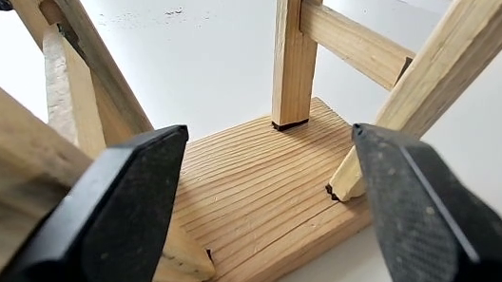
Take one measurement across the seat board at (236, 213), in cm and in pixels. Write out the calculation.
Physical size ≈ 13.2 cm
Endpoints: (193, 142), (277, 279)
Size in the image = √((277 - 193)² + (279 - 142)²) = 161 px
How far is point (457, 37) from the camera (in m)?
0.108
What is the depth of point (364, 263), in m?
0.204
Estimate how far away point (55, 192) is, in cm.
6.9
